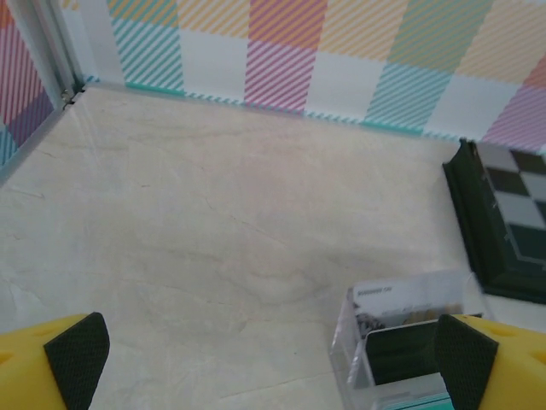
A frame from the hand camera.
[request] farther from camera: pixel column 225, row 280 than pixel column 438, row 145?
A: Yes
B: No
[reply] B: No
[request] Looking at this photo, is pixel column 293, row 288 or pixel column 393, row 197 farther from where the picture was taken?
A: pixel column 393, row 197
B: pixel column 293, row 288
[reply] A: pixel column 393, row 197
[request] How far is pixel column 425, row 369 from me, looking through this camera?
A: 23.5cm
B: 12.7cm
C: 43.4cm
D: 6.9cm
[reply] A: 23.5cm
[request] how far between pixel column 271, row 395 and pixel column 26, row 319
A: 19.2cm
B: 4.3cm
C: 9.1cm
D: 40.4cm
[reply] A: 19.2cm
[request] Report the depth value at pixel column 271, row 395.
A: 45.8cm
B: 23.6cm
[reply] B: 23.6cm
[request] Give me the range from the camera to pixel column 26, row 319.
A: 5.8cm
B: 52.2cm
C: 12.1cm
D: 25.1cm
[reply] D: 25.1cm
